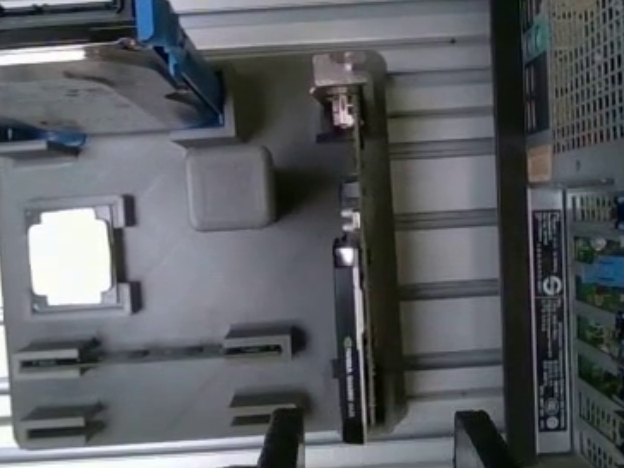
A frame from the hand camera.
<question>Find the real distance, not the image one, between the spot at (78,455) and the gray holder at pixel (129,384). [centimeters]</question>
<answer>5.3</answer>
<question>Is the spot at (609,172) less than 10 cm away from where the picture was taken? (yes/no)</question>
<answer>No</answer>
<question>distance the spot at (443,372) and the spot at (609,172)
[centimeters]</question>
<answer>16.8</answer>
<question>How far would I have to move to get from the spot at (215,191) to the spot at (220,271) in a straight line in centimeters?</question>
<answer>14.5</answer>
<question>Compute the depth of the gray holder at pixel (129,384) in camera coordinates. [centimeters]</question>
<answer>37.6</answer>
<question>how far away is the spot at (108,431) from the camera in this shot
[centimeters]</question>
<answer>37.8</answer>
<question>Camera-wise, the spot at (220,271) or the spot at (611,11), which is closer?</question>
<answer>spot at (611,11)</answer>
